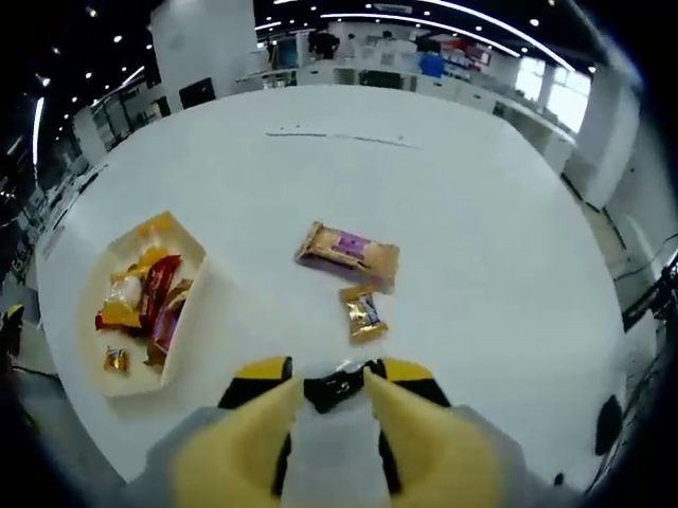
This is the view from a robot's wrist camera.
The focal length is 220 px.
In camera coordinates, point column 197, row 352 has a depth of 14.4 centimeters.
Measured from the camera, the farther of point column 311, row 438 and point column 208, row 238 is point column 208, row 238.
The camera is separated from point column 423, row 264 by 18.8 centimeters.
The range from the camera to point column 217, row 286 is 18.1 centimeters.
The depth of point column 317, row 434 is 11.3 centimeters.
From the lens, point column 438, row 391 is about 6.7 centimeters away.
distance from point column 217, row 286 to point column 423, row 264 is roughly 18.6 centimeters
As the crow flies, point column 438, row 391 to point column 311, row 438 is 9.7 centimeters.
